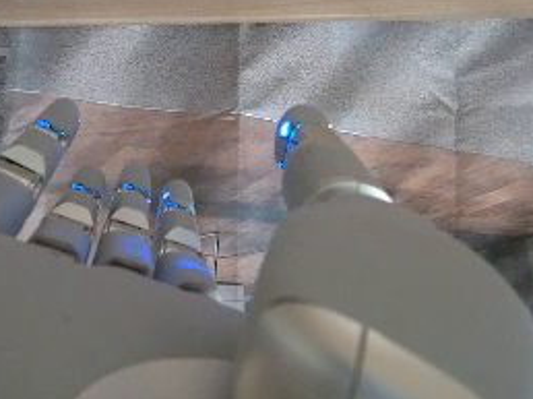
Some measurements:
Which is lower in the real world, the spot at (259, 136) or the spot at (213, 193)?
the spot at (259, 136)
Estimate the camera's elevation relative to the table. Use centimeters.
17.6 centimeters
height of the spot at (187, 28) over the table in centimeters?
0.0 centimeters
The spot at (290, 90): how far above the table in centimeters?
6.0 centimeters
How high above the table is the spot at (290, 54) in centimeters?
2.7 centimeters
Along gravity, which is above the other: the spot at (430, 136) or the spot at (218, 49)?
the spot at (430, 136)
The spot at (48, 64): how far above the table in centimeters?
3.5 centimeters
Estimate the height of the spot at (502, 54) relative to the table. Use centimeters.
2.4 centimeters
